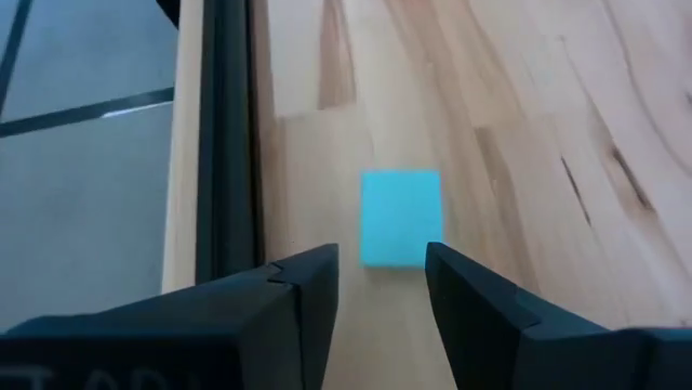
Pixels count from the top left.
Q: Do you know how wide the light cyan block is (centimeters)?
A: Probably around 2.8cm.
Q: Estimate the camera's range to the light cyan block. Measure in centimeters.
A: Depth: 12.2cm.
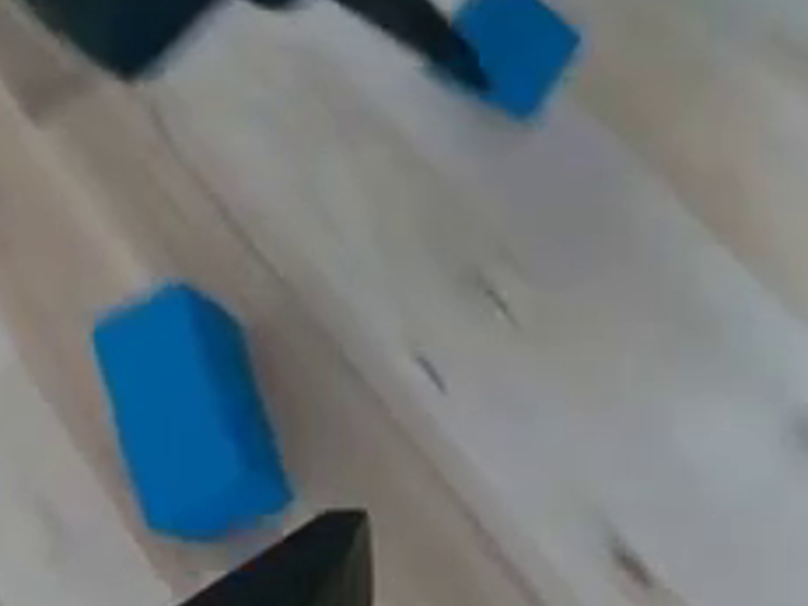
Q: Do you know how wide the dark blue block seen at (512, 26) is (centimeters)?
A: Probably around 3.4cm.
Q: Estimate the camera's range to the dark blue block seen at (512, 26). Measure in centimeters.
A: Depth: 31.6cm.
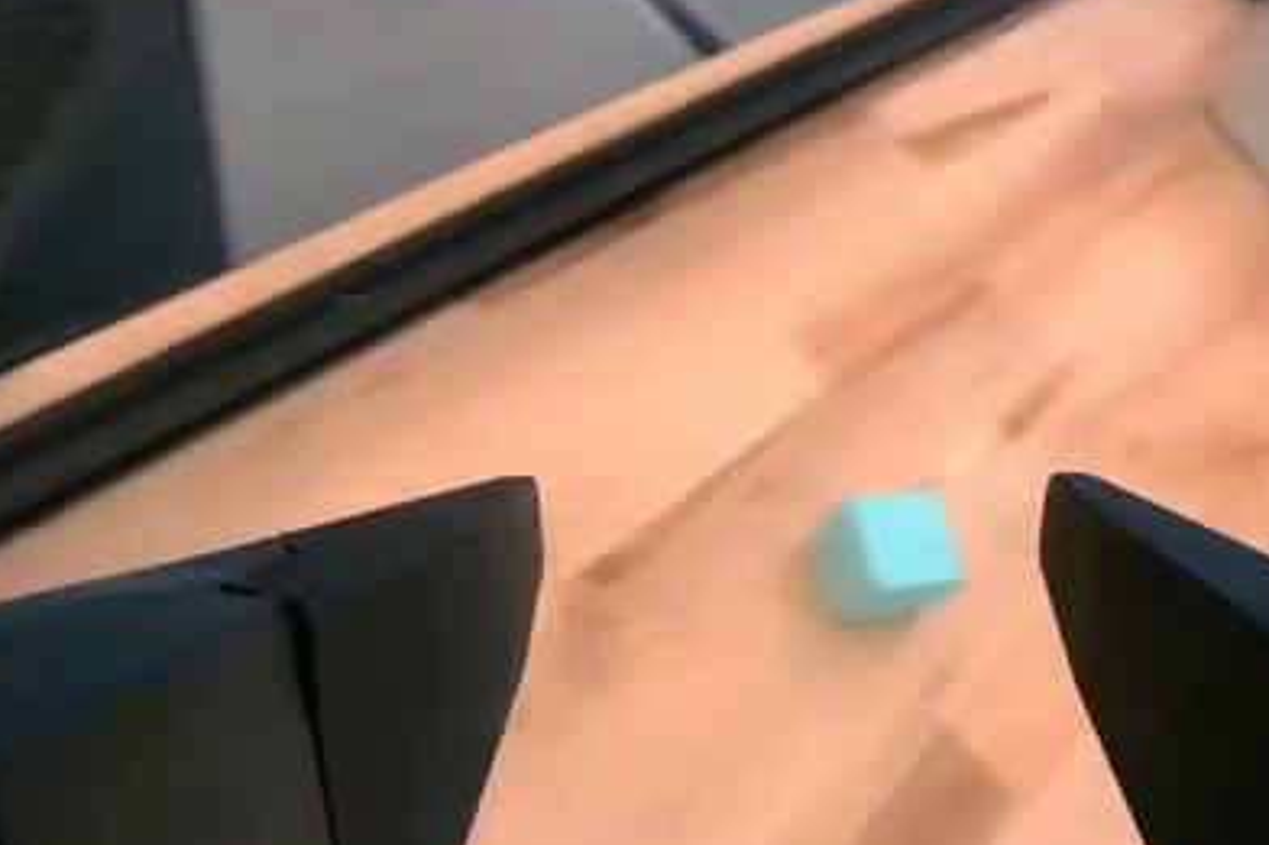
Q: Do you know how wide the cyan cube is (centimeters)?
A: Probably around 4.0cm.
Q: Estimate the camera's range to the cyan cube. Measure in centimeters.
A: Depth: 29.6cm.
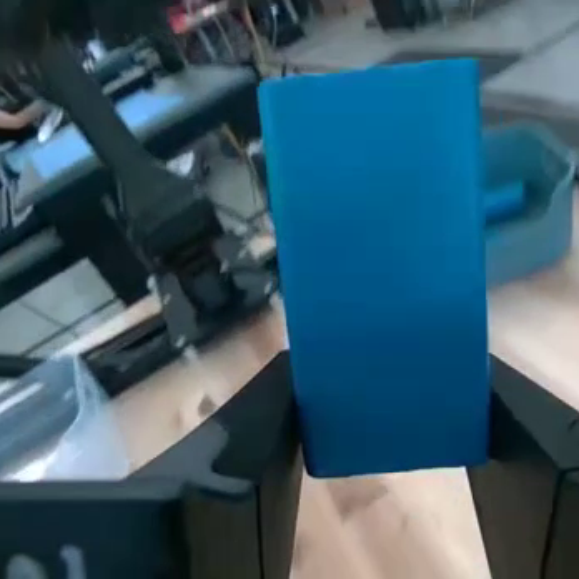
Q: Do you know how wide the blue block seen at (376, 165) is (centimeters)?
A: Probably around 3.1cm.
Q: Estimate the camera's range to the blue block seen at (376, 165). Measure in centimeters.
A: Depth: 7.9cm.
